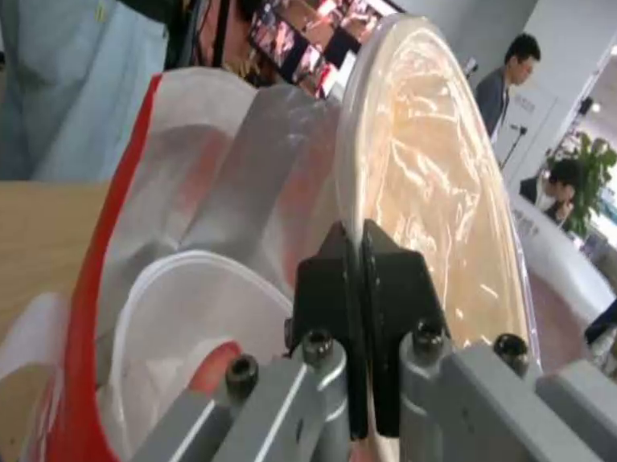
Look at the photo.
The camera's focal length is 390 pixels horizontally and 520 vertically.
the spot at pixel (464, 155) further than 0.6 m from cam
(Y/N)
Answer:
N
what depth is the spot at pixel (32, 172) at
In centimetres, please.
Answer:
91.4 cm
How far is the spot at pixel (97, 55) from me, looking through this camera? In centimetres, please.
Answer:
80.0 cm
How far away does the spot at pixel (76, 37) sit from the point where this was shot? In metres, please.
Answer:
0.773 m
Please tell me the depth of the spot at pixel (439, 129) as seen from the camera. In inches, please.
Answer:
8.7 in
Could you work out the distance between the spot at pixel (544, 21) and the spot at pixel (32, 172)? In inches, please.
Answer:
200.1 in
